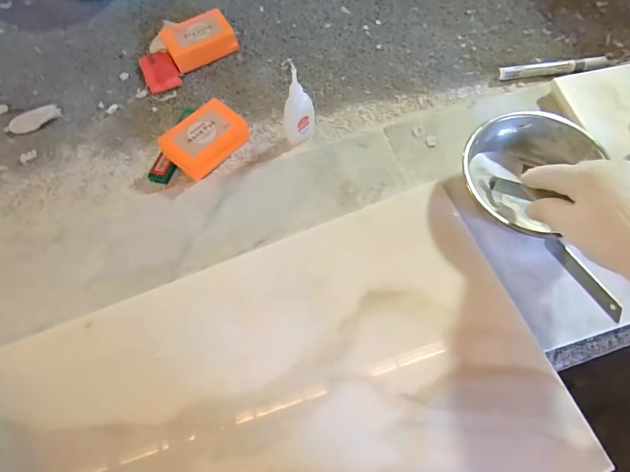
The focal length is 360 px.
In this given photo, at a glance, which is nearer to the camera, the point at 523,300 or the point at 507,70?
the point at 523,300

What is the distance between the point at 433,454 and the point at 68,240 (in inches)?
17.08

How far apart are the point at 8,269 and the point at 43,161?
0.149 meters

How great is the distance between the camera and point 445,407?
0.319 meters

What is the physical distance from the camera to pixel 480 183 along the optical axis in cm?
38.9

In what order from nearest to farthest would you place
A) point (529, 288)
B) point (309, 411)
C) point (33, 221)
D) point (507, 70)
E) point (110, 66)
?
point (309, 411)
point (529, 288)
point (33, 221)
point (507, 70)
point (110, 66)

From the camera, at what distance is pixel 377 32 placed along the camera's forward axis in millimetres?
537

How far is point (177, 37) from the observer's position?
50.1cm

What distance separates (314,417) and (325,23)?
20.98 inches

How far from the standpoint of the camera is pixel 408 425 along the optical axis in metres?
0.316

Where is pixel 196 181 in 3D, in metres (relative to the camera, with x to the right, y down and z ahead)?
(-0.142, -0.065, 0.441)

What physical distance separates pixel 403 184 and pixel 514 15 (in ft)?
1.159

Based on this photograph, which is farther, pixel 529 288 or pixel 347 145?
pixel 347 145

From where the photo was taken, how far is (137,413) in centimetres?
33.9

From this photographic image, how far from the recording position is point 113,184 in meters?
0.450

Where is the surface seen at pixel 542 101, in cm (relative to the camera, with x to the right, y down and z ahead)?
(29.6, -17.5, 46.0)

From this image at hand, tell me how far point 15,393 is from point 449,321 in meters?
0.413

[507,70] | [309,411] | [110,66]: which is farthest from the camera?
[110,66]

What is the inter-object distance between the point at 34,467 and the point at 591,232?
507mm

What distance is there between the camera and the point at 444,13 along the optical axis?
0.544 metres

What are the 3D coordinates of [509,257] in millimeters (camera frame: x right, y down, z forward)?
(205, 22, 375)

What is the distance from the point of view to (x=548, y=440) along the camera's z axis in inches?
12.01
